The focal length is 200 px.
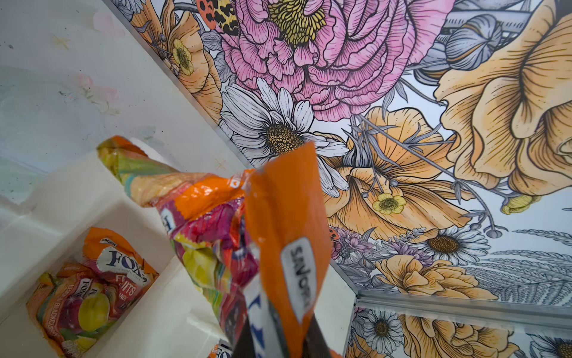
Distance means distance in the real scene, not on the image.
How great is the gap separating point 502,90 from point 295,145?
0.32m

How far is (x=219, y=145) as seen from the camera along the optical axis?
1.602 ft

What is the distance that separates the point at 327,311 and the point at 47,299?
567 millimetres

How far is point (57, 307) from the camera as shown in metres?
0.24

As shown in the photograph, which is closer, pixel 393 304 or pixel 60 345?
pixel 60 345

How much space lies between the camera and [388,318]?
2.031ft

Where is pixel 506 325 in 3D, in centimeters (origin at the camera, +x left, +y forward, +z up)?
(-50.1, 44.2, -27.9)

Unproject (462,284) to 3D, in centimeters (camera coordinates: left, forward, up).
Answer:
(-43.4, 47.5, -20.9)

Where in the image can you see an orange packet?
[284,201]

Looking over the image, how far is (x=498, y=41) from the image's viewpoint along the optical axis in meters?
0.23

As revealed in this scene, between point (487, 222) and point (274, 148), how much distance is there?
16.98 inches

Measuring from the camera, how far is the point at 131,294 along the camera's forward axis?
0.904ft

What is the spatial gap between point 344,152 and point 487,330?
51.3 centimetres

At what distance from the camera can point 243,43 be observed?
36.0 cm

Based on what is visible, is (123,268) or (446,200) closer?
(123,268)

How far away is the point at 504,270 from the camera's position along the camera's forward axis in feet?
1.32

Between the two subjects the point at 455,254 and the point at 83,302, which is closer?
the point at 83,302

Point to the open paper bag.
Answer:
(46, 242)

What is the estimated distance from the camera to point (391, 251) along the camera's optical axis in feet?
1.70
